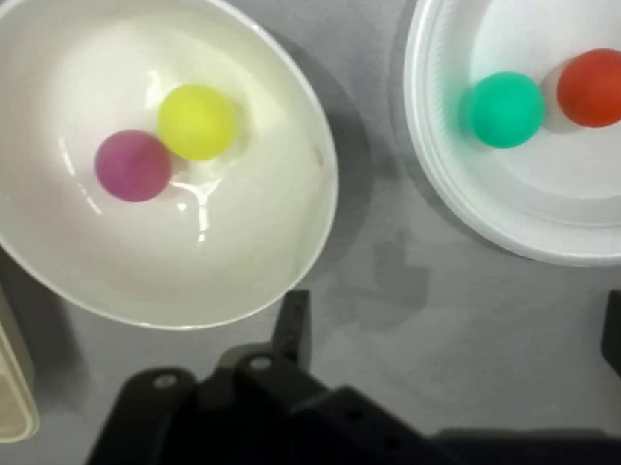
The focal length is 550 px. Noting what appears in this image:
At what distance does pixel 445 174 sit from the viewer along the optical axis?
0.30 metres

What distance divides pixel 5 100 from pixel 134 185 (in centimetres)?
7.2

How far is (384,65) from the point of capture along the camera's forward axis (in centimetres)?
30.3

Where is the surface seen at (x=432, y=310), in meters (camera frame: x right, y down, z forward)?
(0.086, 0.055, 0.377)

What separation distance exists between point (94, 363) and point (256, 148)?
23.2 cm

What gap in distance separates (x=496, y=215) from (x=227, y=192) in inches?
6.34

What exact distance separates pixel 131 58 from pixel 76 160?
7.0 centimetres

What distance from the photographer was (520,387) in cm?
40.0

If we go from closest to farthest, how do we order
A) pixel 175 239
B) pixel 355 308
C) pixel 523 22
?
pixel 523 22
pixel 175 239
pixel 355 308

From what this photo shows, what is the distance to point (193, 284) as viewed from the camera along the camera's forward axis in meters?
0.32

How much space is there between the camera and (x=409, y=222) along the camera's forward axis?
0.35 meters

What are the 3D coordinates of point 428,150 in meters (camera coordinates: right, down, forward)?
(0.065, -0.046, 0.299)

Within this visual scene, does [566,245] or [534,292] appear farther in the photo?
[534,292]

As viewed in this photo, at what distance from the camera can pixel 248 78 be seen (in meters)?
0.30

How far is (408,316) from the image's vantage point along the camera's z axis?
38.2cm

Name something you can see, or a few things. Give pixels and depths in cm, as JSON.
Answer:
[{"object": "green ball", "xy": [507, 111], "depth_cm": 27.5}, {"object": "purple ball", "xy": [132, 166], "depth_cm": 30.5}, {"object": "red ball", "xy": [599, 88], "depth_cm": 26.0}, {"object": "white bowl", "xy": [221, 267], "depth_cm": 32.6}, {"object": "yellow ball", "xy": [196, 122], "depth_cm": 27.8}]

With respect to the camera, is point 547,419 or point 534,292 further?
point 547,419

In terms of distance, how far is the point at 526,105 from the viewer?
0.892 feet
